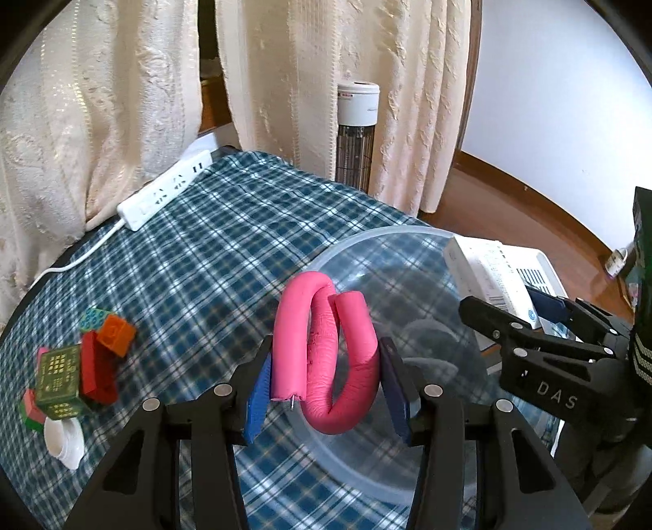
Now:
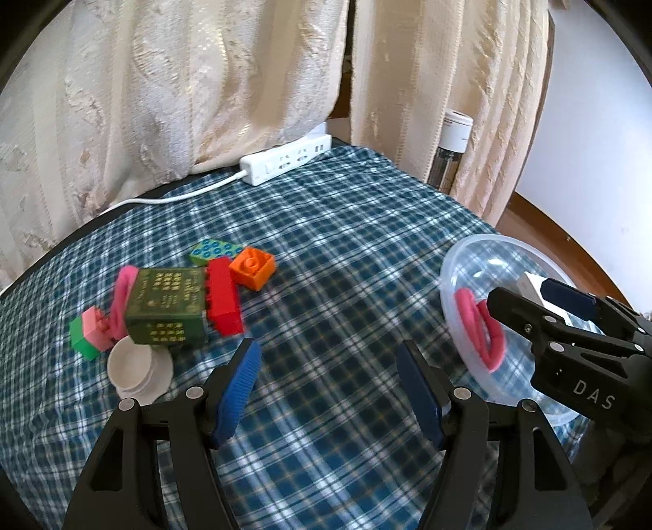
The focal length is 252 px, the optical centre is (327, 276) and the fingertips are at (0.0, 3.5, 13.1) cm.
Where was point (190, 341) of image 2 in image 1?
[85, 413]
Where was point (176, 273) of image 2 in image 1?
[62, 354]
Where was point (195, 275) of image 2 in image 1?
[74, 354]
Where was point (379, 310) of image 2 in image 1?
[224, 364]
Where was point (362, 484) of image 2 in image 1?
out of view
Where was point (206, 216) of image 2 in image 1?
[96, 278]
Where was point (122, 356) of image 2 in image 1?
[50, 430]
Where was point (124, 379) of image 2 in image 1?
[57, 447]
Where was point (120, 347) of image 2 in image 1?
[48, 423]
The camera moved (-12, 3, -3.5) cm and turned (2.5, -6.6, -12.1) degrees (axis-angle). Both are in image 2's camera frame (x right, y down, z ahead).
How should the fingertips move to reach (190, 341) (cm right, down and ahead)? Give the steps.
Match in image 1: (85, 413)
Lens distortion: too large to triangulate
Depth by eye ≈ 17.0 cm
Right of the camera ≈ -10.6 cm
Down from the camera ≈ 5.1 cm
From the fingertips = (right, down, depth) - fingertips = (-10.6, 5.1, 17.0) - (0.0, 3.5, 13.1) = (-10.6, 1.6, 3.9) cm
If I closed now, would that point be between the fingertips? no
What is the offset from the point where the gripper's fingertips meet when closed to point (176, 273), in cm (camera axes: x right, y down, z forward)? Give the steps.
Match in image 1: (62, 354)
Lens distortion: too large to triangulate
Depth by eye ≈ 19.0 cm
Right of the camera ≈ -13.0 cm
Down from the camera ≈ -0.3 cm
From the fingertips = (right, down, depth) - fingertips = (-13.0, -0.3, 19.0) - (0.0, 3.5, 13.1) = (-13.0, -3.8, 5.9) cm
If I closed now, would that point be between the fingertips? no
